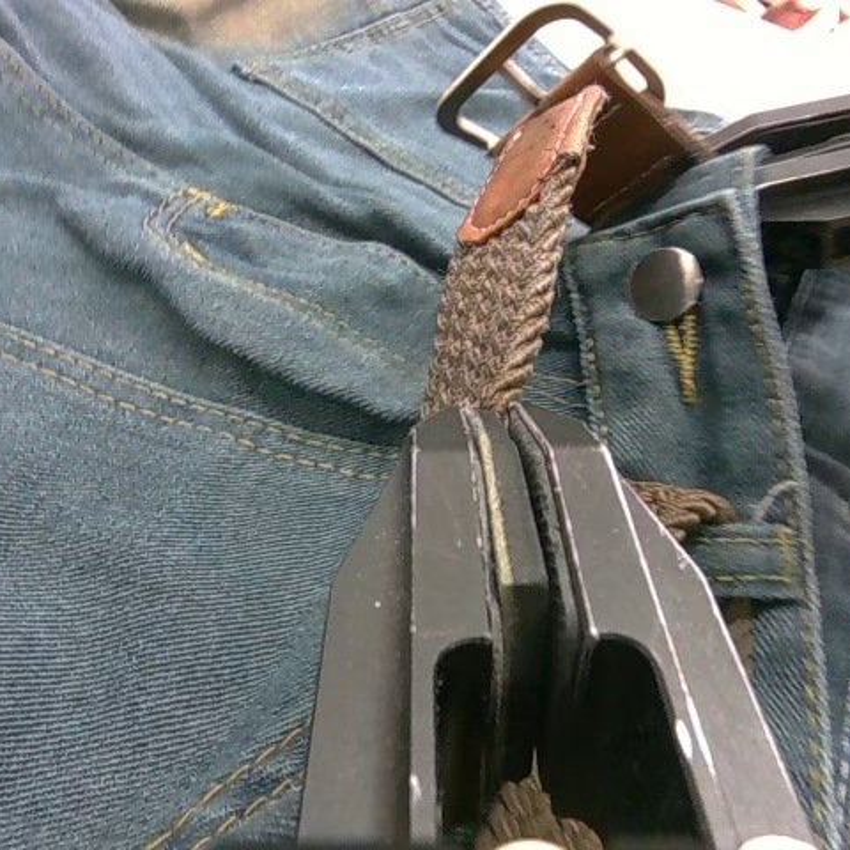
### Drag the metal button at 666,282 horizontally toward the nearest side edge of the frame. Which of its sides is at the back, left or right?
left

### Nudging the denim shorts at 165,252 so it sits nearer the image's vertical centre line means moving it which way, right or left?
right

